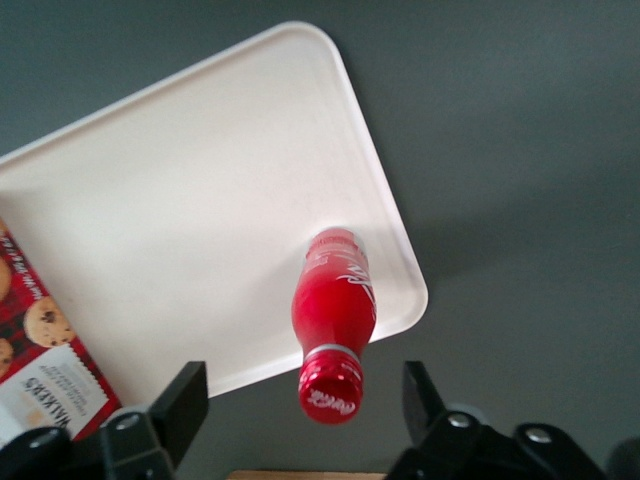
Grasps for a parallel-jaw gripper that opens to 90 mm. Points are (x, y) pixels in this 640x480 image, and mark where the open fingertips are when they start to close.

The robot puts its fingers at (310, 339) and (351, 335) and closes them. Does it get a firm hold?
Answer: No

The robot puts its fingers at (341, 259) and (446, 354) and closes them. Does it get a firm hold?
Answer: No

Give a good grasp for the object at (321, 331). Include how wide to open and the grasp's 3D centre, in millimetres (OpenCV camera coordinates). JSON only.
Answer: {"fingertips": [[279, 340], [382, 335]], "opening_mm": 50, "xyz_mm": [3, 47, 186]}

